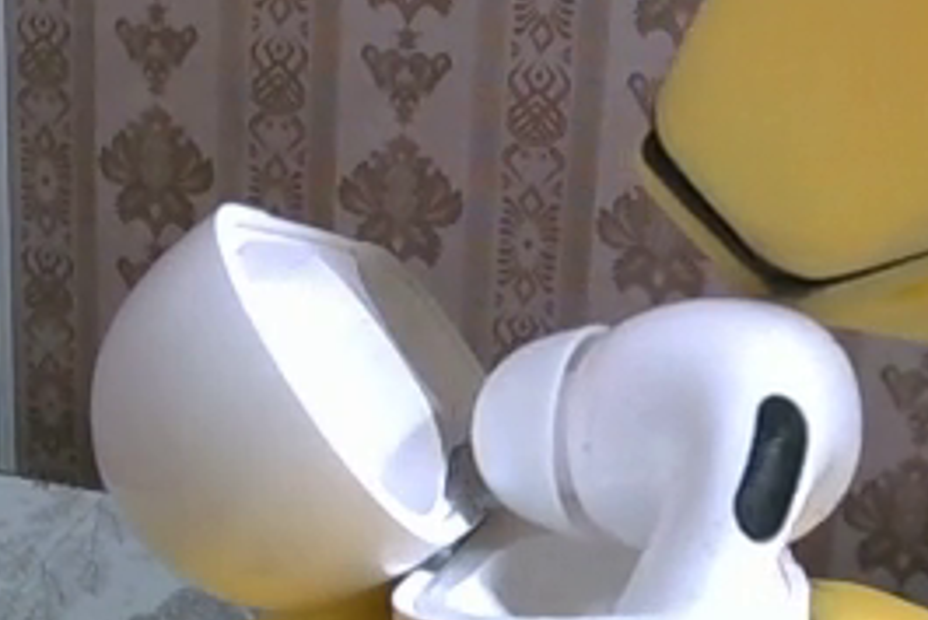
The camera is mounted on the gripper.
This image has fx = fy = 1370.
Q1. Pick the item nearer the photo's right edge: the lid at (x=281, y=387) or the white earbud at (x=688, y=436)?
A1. the white earbud

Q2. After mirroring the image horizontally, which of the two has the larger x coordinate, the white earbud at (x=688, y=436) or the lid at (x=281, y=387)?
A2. the lid

